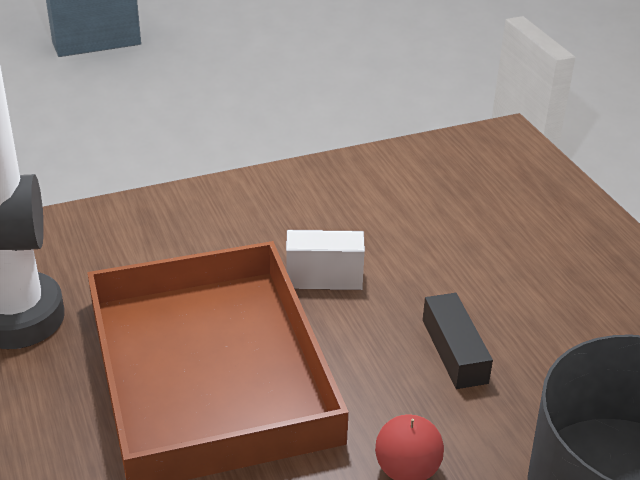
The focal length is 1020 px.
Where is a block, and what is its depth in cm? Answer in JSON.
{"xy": [457, 341], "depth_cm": 108.5}
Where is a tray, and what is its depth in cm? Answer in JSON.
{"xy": [212, 364], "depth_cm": 109.5}
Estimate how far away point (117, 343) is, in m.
1.12
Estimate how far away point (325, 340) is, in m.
1.13
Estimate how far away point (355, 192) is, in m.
1.37
